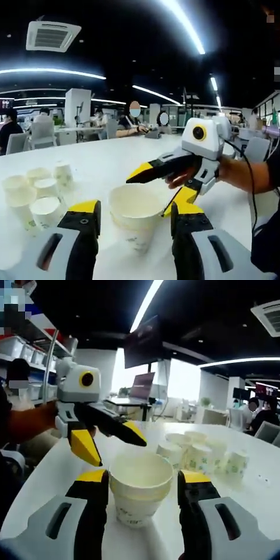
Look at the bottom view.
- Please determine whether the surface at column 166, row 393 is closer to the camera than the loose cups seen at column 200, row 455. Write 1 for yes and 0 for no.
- 0
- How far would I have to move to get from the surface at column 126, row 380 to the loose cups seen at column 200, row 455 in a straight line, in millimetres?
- 4613 millimetres.
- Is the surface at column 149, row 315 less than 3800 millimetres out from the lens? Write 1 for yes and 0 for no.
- 1
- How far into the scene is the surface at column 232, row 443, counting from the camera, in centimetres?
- 50.6 centimetres.
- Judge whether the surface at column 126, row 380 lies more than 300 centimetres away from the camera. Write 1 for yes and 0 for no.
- 1
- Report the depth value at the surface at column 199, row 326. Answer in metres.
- 2.173 metres.
